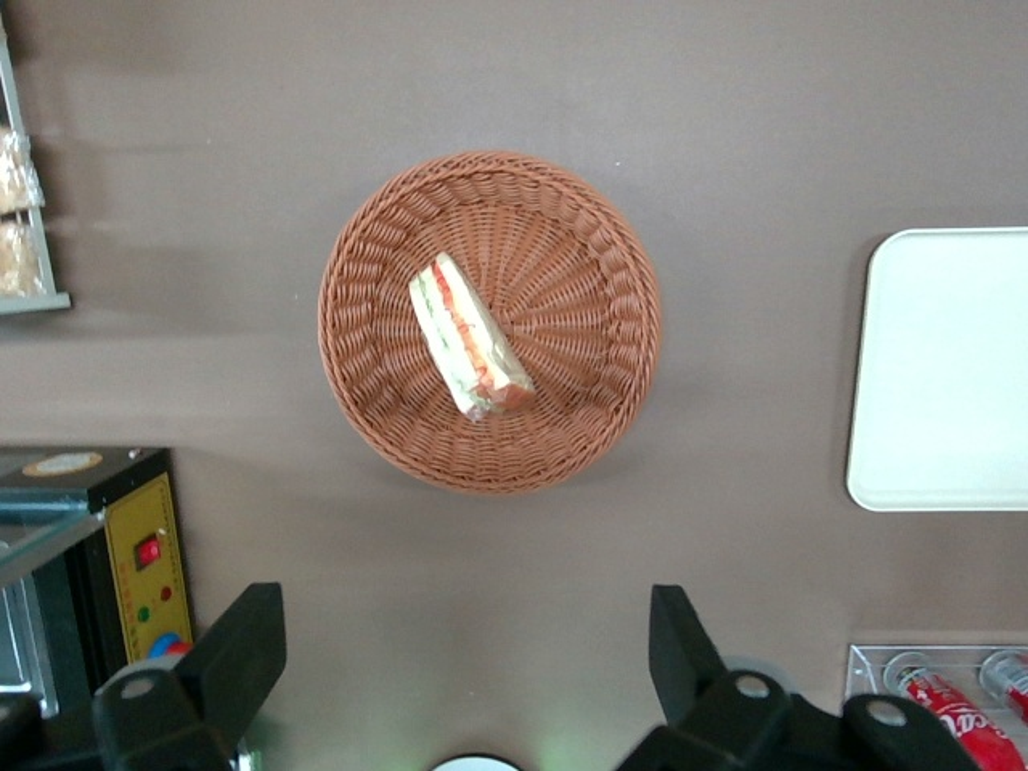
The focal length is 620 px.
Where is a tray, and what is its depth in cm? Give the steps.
Pixel: (948, 370)
Opposite edges: (936, 228), (936, 511)
Apparent size = 511 - 228 = 283 px
Real size ≈ 27.0 cm
Distance from the camera = focal length · real size / apparent size = 620 · 27.0 / 283 = 59.2 cm
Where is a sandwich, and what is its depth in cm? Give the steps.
Pixel: (468, 338)
Opposite edges: (434, 358), (492, 321)
Apparent size = √((492 - 434)² + (358 - 321)²) = 69 px
Real size ≈ 5.5 cm
Distance from the camera = focal length · real size / apparent size = 620 · 5.5 / 69 = 49.4 cm
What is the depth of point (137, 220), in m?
0.576
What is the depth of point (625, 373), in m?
0.549
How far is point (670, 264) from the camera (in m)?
0.566
